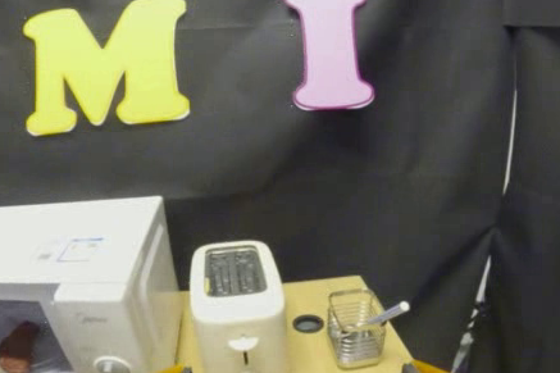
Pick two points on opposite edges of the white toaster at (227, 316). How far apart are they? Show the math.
Real size: about 11.8 cm
Edges: (194, 320), (284, 310)
Size in the image = sqrt((284 - 194)^2 + (320 - 310)^2) = 91 px
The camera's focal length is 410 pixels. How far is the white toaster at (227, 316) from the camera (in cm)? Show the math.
Depth = focal length * real size / size in the image = 410 * 11.8 / 91 = 53.2 cm
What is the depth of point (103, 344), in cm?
40.5
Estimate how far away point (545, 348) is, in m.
0.796
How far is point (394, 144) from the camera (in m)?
0.869
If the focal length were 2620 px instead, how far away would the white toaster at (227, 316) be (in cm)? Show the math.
Depth = focal length * real size / size in the image = 2620 * 11.8 / 91 = 339.7 cm
